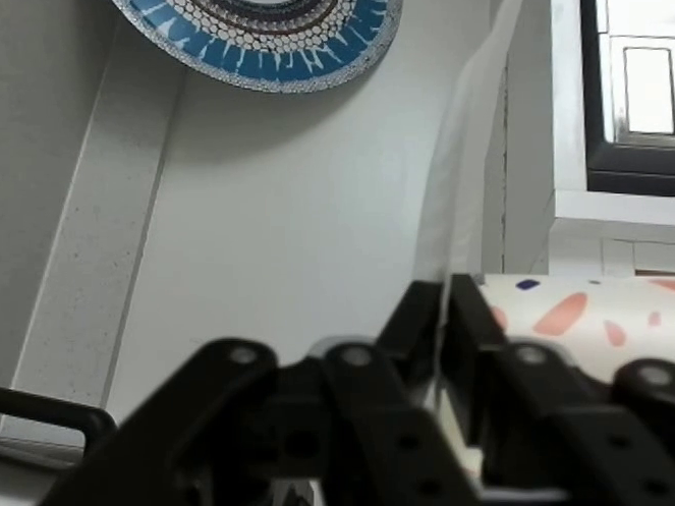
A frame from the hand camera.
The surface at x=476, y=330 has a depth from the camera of 15 cm.
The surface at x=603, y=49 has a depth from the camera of 51 cm.
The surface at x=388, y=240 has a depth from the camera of 85 cm.
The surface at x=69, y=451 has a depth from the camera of 61 cm.
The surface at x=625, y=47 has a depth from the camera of 51 cm.
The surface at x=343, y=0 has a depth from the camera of 95 cm.
